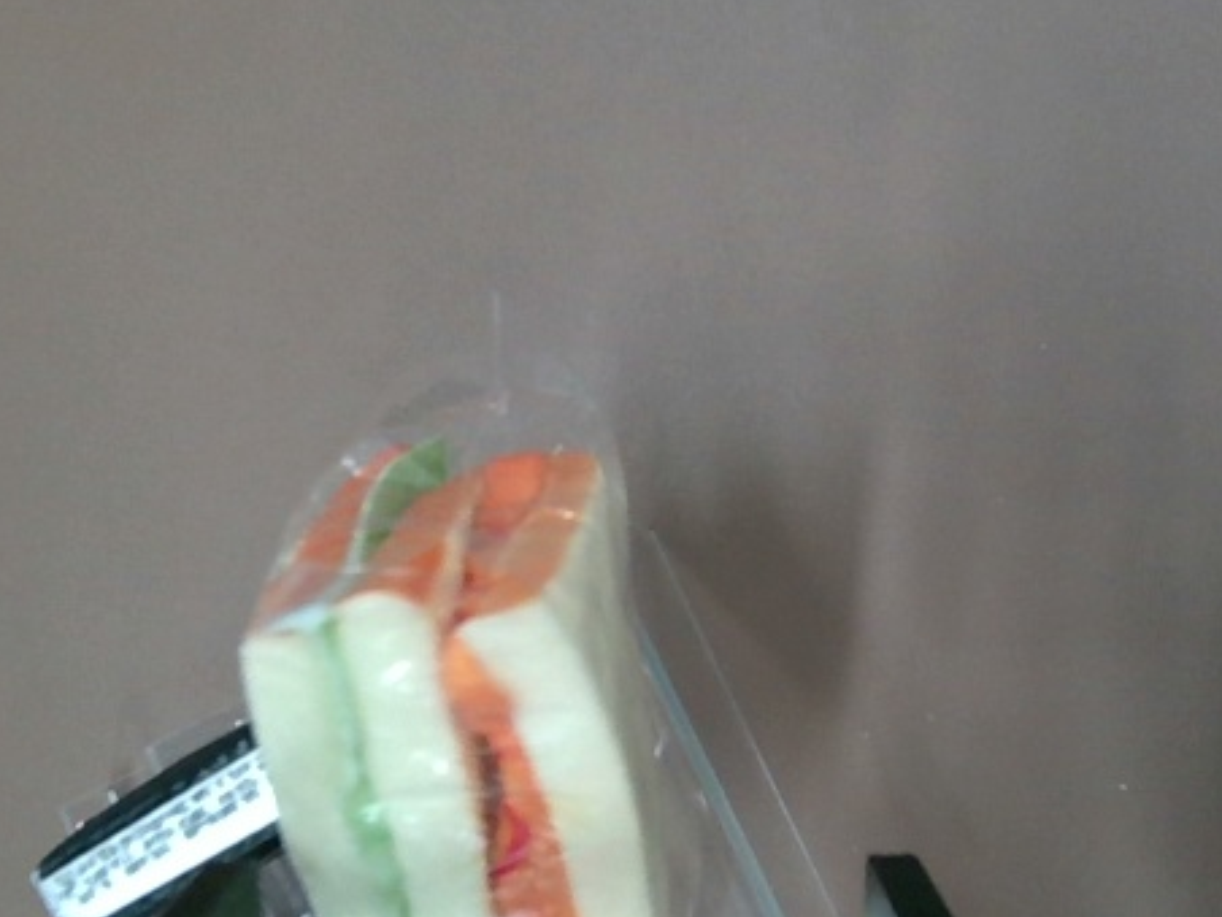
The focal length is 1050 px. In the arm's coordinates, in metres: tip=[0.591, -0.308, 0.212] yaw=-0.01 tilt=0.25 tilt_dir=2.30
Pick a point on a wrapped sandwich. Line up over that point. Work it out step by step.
Wrapped sandwich: pixel (479, 804)
Spot straight below the gripper: (573, 867)
Gap right in the image ≈ -0.006 m
Gap up in the image ≈ 0.015 m
Image right, in the arm's axes = (cos(yaw), sin(yaw)) = (cos(-0.01), sin(-0.01)) = (1.000, -0.010)
Image up, in the arm's axes = (-sin(yaw), cos(yaw)) = (0.010, 1.000)
Move = gap right × image right + gap up × image up = -0.006 × (1.000, -0.010) + 0.015 × (0.010, 1.000) = (-0.006, 0.015) m
Goal = tip + move = (0.591, -0.308) + (-0.006, 0.015) = (0.585, -0.293) m
Distance to move = √((-0.006)² + 0.015²) = 0.016 m
Lined up to begin with (within 0.02 m)? 0.016 < 0.02, so yes
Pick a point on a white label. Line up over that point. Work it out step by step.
White label: pixel (168, 834)
Spot straight below the gripper: (573, 867)
Gap right in the image ≈ -0.118 m
Gap up in the image ≈ -0.016 m (measured parallel to the ground, though from here the point appears above the landing spot)
Image right, in the arm's axes = (cos(yaw), sin(yaw)) = (cos(-0.01), sin(-0.01)) = (1.000, -0.010)
Image up, in the arm's axes = (-sin(yaw), cos(yaw)) = (0.010, 1.000)
Move = gap right × image right + gap up × image up = -0.118 × (1.000, -0.010) + (-0.016) × (0.010, 1.000) = (-0.118, -0.015) m
Goal = tip + move = (0.591, -0.308) + (-0.118, -0.015) = (0.473, -0.323) m
Distance to move = √((-0.118)² + (-0.015)²) = 0.119 m
Lined up to begin with (within 0.02 m)? 0.119 ≥ 0.02, so no
